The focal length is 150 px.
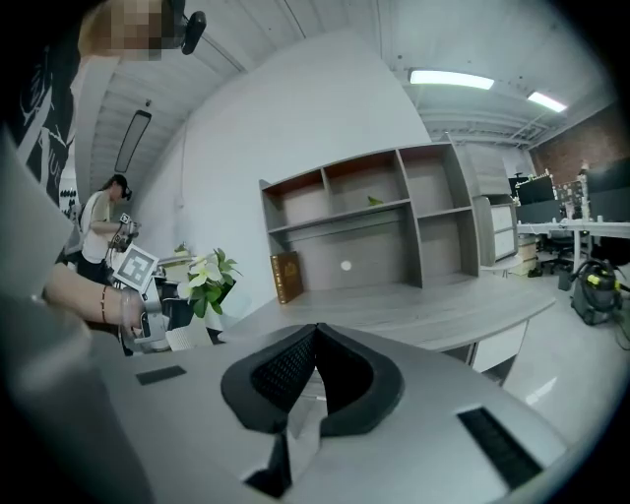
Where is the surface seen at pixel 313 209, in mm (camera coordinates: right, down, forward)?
(-2, -215, 727)

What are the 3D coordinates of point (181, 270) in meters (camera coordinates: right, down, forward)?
(-0.836, 0.115, 0.752)

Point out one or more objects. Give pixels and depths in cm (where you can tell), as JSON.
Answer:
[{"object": "person", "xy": [99, 221]}, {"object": "flowers", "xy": [210, 279], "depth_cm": 19.3}]

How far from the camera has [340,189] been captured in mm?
676

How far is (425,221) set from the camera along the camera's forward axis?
0.560 meters

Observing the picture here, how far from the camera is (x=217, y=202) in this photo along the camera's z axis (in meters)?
0.949

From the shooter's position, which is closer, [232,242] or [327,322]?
[327,322]

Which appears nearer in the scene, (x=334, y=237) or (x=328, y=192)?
(x=328, y=192)

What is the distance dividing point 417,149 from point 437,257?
47.4 cm

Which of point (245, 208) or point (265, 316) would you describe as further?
point (245, 208)

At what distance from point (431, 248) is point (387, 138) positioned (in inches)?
22.44

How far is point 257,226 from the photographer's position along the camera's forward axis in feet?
2.792

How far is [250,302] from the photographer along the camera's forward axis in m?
0.930

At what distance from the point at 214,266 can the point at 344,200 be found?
0.623 metres

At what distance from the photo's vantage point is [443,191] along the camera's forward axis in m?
0.522

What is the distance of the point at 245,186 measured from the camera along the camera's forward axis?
85.3cm

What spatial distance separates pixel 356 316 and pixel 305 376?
1.244 feet

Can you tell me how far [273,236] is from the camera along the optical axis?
0.697 metres
